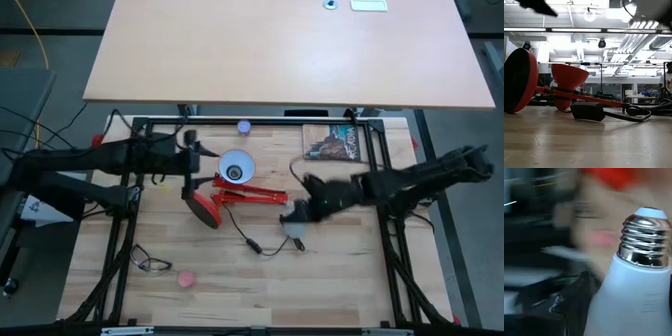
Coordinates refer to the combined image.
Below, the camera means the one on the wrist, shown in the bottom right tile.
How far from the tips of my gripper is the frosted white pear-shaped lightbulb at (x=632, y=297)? Around 2.9cm
